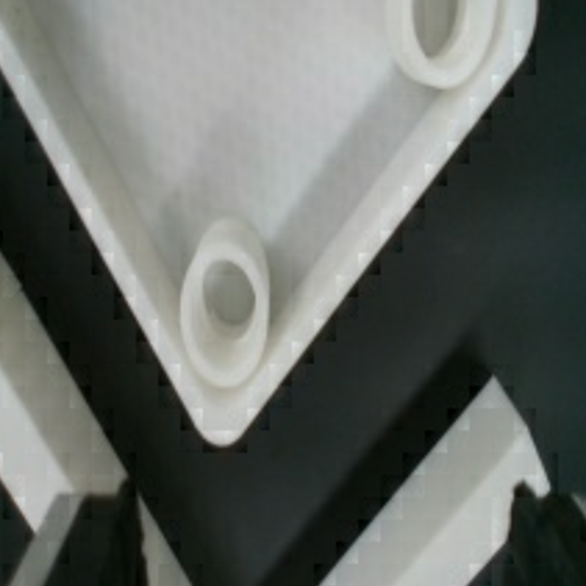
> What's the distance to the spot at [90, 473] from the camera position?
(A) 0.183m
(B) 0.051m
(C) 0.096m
(A) 0.183m
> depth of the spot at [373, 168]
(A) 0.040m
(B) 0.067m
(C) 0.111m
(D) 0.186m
(D) 0.186m
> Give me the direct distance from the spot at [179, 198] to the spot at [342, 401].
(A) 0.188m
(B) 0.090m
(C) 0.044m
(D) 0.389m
(B) 0.090m
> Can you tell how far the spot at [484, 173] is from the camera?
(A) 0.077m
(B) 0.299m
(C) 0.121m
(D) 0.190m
(D) 0.190m
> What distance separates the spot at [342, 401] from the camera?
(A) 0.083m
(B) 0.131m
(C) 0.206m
(C) 0.206m
